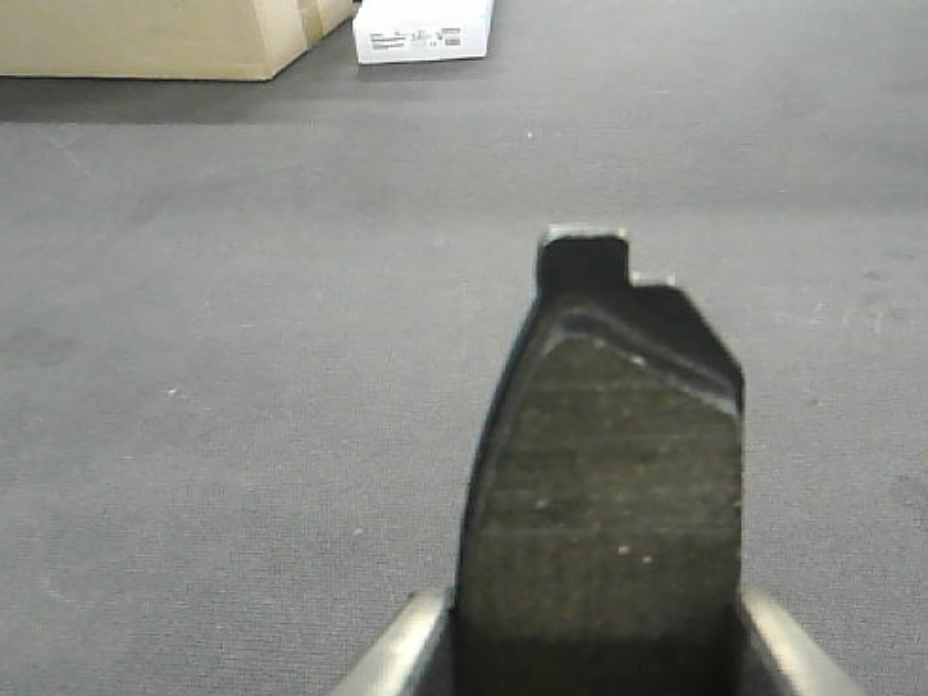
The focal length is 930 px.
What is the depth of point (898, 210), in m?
0.684
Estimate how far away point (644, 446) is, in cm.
11.6
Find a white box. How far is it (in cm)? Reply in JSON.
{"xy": [393, 29], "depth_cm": 97.5}
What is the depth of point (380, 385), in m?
0.543
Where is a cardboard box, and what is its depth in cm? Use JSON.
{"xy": [112, 38], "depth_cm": 96.0}
